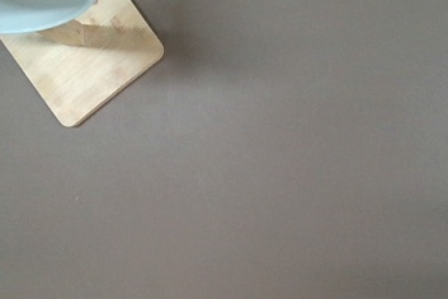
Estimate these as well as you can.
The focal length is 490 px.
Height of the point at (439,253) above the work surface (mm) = 0
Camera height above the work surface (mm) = 605
